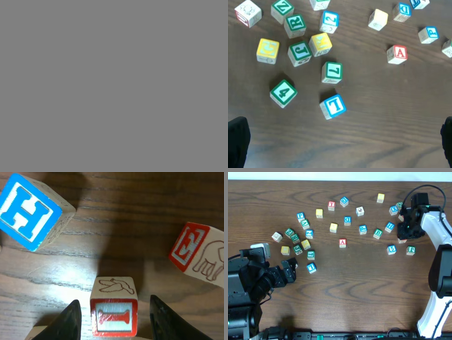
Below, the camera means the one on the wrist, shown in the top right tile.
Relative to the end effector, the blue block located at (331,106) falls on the left.
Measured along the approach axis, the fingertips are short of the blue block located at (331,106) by 18.5 centimeters.
